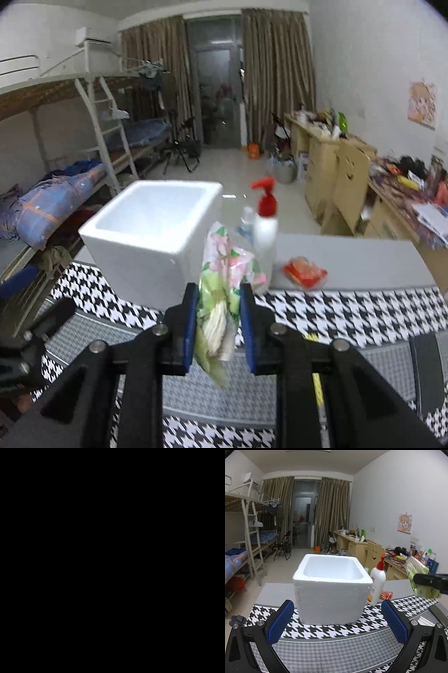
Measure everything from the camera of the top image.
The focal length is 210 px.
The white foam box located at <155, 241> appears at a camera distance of 23 cm.
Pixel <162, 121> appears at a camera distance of 321 cm.
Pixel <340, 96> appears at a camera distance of 197 cm.
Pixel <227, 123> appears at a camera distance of 354 cm.
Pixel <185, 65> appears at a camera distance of 282 cm.
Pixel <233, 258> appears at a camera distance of 14 cm.
